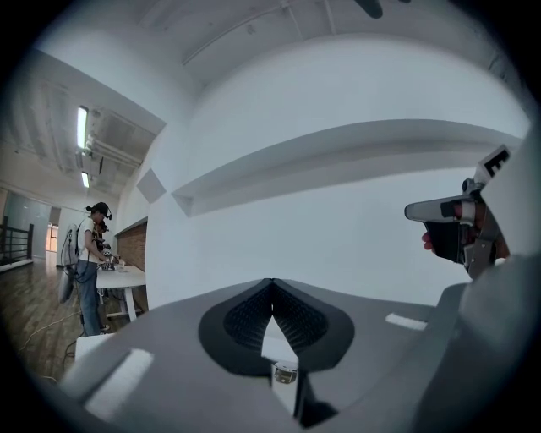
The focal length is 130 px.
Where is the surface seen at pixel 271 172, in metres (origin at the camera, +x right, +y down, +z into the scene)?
(0.007, -0.210, 0.603)

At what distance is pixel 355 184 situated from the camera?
441 millimetres

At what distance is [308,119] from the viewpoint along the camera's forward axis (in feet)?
1.303

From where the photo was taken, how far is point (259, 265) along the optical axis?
1.810ft

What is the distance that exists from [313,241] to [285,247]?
0.383 ft

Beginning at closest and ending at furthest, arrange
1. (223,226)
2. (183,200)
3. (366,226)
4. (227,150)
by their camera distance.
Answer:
(366,226), (227,150), (223,226), (183,200)

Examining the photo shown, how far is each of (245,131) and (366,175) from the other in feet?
1.824

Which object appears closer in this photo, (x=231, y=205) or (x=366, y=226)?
(x=366, y=226)

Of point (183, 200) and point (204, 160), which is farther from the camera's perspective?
point (183, 200)

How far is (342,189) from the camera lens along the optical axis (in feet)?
1.507

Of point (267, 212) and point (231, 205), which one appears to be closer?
point (267, 212)

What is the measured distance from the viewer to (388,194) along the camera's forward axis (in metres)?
0.381

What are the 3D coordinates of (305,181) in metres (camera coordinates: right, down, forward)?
(0.152, -0.149, 0.528)

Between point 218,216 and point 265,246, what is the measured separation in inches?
13.40

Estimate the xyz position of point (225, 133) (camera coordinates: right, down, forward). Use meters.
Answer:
(-0.240, -0.442, 0.589)

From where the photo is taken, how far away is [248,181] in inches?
25.81

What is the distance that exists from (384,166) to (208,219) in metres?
0.938

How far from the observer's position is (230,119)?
604 mm

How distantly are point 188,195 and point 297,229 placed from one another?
776mm

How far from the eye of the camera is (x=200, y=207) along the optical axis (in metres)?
0.791

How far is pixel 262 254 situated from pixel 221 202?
38.9 cm

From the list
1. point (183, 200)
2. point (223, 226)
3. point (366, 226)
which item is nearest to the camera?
point (366, 226)

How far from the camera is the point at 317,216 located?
0.486 m
